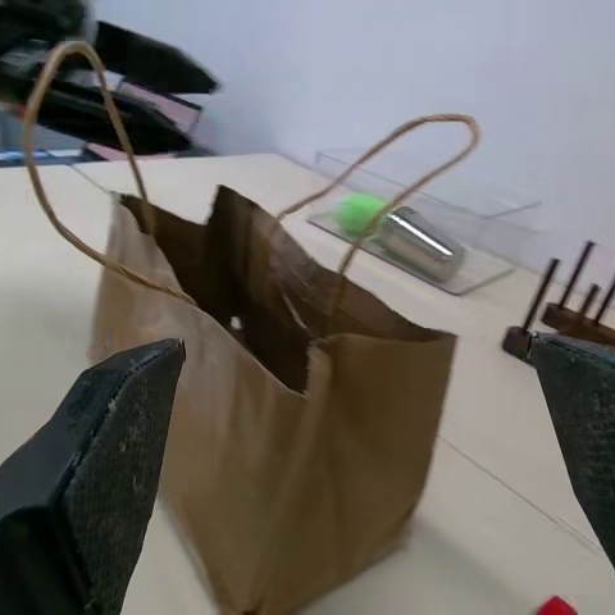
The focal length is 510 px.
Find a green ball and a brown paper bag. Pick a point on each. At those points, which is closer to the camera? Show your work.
Green ball: pixel (356, 213), depth ≈ 61.5 cm
Brown paper bag: pixel (273, 450), depth ≈ 17.4 cm
Depths: 17.4 < 61.5
Closer: brown paper bag
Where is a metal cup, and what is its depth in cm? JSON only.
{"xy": [419, 245], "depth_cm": 57.9}
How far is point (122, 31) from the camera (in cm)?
28.1
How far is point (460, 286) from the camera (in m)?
0.576
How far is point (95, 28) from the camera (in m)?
0.276
